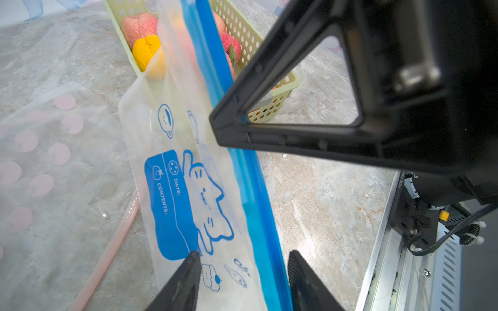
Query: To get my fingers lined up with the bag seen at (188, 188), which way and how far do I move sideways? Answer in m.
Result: 0.046 meters left
